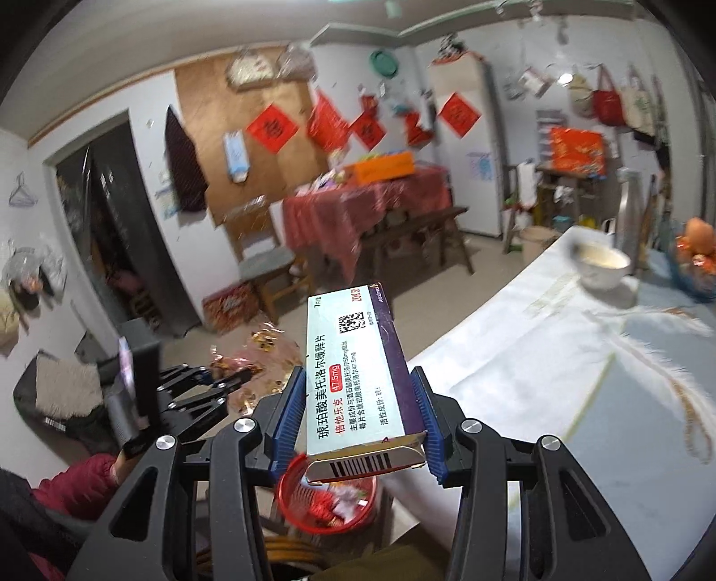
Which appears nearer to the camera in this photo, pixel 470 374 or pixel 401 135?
pixel 470 374

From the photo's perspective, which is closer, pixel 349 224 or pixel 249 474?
pixel 249 474

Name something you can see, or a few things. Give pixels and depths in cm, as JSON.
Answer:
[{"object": "white refrigerator", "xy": [466, 148], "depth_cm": 203.0}]

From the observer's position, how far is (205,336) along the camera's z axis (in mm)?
1889

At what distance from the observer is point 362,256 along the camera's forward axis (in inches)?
61.85

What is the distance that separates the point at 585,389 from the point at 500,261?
1982 mm

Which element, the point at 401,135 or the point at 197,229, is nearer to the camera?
the point at 197,229

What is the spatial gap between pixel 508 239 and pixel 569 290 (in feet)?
6.34

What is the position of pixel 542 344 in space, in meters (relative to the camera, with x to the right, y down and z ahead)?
(0.225, 0.051, 0.284)

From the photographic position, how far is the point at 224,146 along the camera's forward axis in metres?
1.57

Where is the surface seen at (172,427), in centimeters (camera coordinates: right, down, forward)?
(-16.2, 10.7, 17.7)

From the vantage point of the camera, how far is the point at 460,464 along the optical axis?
0.06 m

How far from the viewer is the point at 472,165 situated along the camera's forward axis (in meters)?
2.09

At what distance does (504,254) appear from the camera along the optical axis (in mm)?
2029

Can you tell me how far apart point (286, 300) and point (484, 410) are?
2.01 m

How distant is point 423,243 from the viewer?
2.13 metres

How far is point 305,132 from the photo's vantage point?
75.35 inches

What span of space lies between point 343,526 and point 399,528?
0.33 meters
